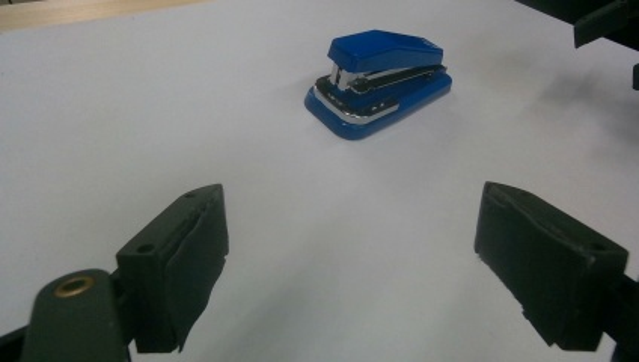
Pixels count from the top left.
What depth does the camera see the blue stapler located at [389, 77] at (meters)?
0.241

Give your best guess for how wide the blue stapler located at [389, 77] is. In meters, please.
0.068

